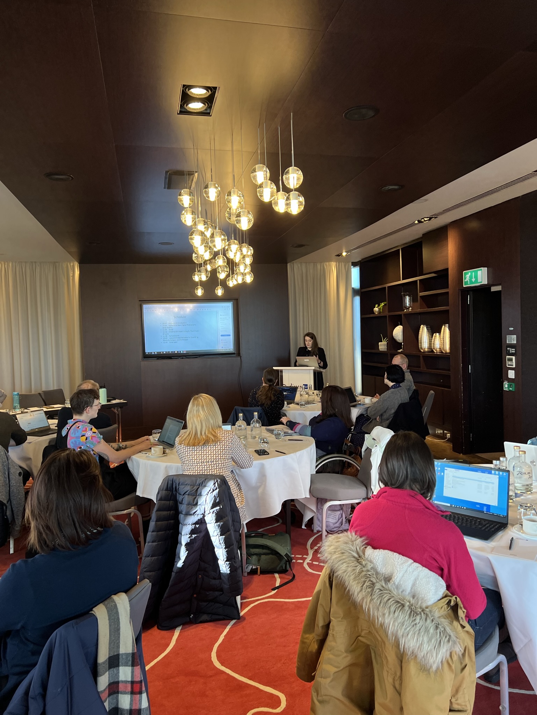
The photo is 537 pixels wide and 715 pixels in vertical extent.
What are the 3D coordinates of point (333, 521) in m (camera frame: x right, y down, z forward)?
(0.56, 1.40, 4.33)

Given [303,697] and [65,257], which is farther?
[65,257]

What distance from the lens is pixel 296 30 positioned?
2.32 metres

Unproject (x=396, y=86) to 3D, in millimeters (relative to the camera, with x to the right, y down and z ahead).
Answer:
(725, -1532, 2855)

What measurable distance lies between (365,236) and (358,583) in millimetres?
7650

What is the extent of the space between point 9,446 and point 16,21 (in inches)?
132

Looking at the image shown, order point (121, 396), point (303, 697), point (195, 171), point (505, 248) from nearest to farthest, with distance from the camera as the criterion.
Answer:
1. point (303, 697)
2. point (195, 171)
3. point (505, 248)
4. point (121, 396)

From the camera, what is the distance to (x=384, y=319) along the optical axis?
11.4 meters

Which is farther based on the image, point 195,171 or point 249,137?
point 195,171

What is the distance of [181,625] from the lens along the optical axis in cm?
301

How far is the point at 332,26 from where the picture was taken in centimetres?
229

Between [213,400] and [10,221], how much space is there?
4879 mm

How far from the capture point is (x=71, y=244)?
291 inches

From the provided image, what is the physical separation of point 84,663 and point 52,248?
8417 millimetres

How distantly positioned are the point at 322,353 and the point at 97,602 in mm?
8025

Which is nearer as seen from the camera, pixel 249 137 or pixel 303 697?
pixel 303 697

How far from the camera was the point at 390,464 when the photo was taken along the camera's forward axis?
2000mm

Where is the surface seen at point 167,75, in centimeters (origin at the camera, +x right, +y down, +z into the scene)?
(-54, -150, 268)

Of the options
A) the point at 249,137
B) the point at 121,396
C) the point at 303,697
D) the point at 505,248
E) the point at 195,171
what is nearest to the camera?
the point at 303,697

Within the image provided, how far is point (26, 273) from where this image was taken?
33.9 ft

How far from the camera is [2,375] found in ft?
33.8

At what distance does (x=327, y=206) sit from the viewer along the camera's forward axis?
5535 mm

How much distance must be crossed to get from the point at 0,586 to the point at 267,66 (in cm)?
260
